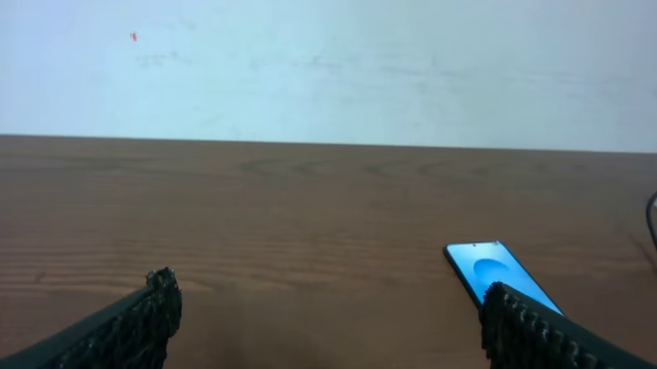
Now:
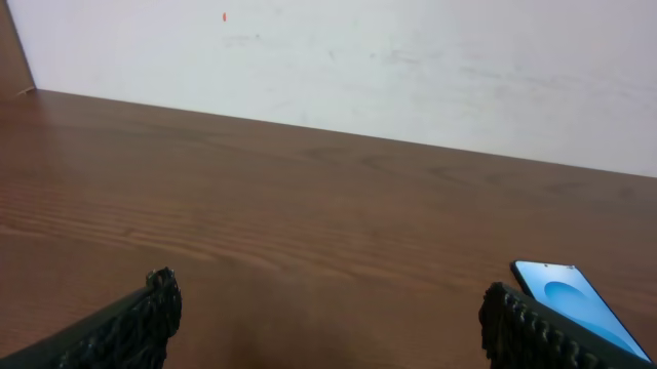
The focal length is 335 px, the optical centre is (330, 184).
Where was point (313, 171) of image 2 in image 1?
[247, 185]
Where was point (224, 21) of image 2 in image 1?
[134, 40]
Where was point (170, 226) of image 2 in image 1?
[90, 263]
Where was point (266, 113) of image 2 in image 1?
[194, 131]
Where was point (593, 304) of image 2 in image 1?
[517, 275]
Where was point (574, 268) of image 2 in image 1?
[498, 243]
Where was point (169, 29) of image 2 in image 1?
[74, 52]
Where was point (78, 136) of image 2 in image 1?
out of view
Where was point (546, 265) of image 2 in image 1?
[474, 245]
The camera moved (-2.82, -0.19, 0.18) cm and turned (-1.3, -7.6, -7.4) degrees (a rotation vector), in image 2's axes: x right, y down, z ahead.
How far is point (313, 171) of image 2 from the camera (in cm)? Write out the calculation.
In image 1: (247, 185)
Lens distortion: small
Corrected for the turn = (247, 185) rotated by (1.3, 7.6, 7.4) degrees = (294, 170)
Shift in x = 294 - 313 = -19 px
Pixels from centre = 294 - 330 = -36 px
Depth = (focal length * move right - pixels from centre * move ahead) / shift = (335 * (-2.82) - (-36) * 0.18) / (-19) = (-944.7 - (-6.48)) / (-19) = -938.22 / (-19) = 49.4 cm
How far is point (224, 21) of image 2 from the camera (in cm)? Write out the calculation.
In image 1: (134, 40)
Lens distortion: small
Corrected for the turn = (134, 40) rotated by (1.3, 7.6, 7.4) degrees = (207, 20)
Shift in x = 207 - 224 = -17 px
Pixels from centre = 207 - 330 = -123 px
Depth = (focal length * move right - pixels from centre * move ahead) / shift = (335 * (-2.82) - (-123) * 0.18) / (-17) = (-944.7 - (-22.14)) / (-17) = -922.56 / (-17) = 54.3 cm
